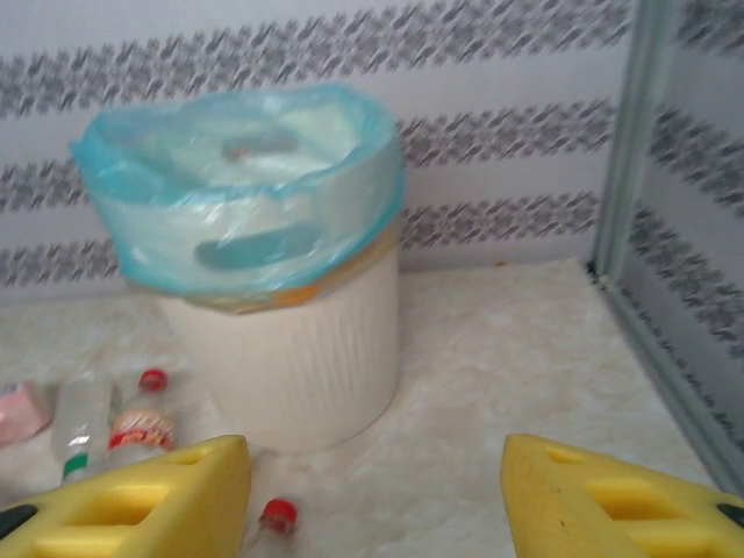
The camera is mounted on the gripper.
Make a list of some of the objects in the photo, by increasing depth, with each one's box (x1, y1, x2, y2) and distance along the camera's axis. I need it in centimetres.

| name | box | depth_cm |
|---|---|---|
| blue plastic bag | [71, 85, 405, 296] | 29.8 |
| plastic bottle | [246, 499, 298, 558] | 39.3 |
| white trash can | [157, 248, 400, 452] | 41.5 |
| plastic bottle | [106, 369, 174, 468] | 46.0 |
| plastic bottle | [51, 371, 121, 484] | 50.4 |
| pink object | [0, 381, 52, 444] | 51.6 |

